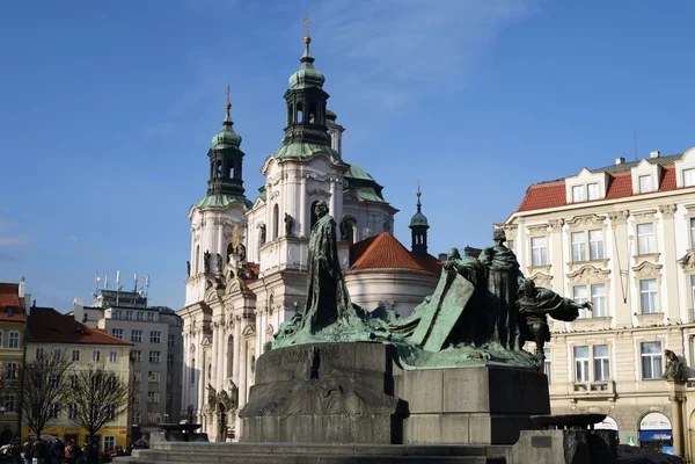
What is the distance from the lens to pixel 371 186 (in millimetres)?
73938

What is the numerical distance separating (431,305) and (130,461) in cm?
516

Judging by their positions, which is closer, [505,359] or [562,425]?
[562,425]

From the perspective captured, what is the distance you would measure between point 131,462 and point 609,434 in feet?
23.0

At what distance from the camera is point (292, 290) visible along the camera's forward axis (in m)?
57.7

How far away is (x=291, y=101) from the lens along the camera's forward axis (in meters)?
62.1

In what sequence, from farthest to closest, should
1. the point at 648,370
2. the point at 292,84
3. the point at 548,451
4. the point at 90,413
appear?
the point at 292,84 → the point at 90,413 → the point at 648,370 → the point at 548,451

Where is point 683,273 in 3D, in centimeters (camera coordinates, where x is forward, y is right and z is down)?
(3844, 1365, 167)

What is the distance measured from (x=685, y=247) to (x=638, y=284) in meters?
2.42

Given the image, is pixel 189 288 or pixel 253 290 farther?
pixel 189 288

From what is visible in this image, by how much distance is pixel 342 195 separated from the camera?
6228cm

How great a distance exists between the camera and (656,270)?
3909cm

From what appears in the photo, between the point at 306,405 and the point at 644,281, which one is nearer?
the point at 306,405

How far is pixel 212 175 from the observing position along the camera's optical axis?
2943 inches

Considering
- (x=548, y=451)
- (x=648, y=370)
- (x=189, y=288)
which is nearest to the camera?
(x=548, y=451)

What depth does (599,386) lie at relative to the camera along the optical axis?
129ft

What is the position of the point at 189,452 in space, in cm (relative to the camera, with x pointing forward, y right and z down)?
(1348, -225, 314)

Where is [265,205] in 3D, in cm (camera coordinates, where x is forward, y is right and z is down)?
(6369, -549, -175)

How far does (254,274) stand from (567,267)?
2900cm

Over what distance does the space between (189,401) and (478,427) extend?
63.8 meters

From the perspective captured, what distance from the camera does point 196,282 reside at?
7338cm

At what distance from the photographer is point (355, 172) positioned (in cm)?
7506

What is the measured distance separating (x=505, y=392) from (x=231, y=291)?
53.5 metres
